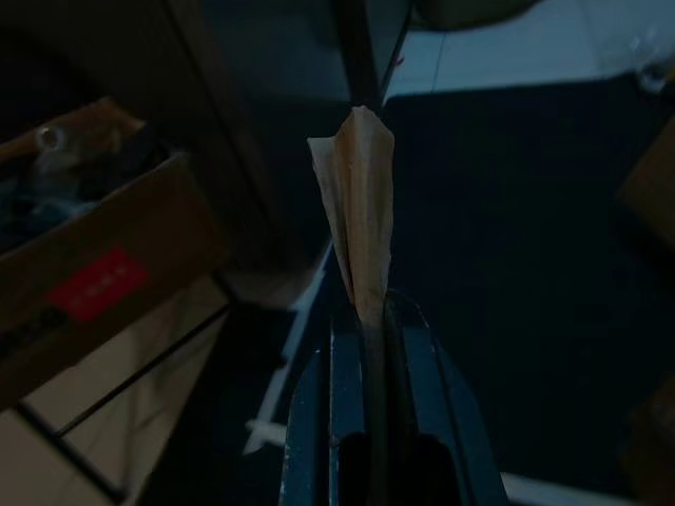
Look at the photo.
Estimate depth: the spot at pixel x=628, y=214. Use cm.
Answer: The camera is 96.3 cm from the spot at pixel x=628, y=214.
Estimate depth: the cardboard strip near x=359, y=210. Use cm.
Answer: The camera is 11.1 cm from the cardboard strip near x=359, y=210.
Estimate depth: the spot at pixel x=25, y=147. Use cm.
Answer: The camera is 70.7 cm from the spot at pixel x=25, y=147.
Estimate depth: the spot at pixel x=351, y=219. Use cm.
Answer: The camera is 11.2 cm from the spot at pixel x=351, y=219.
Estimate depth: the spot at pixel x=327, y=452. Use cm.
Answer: The camera is 6.4 cm from the spot at pixel x=327, y=452.
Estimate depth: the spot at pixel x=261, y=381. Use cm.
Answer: The camera is 92.9 cm from the spot at pixel x=261, y=381.
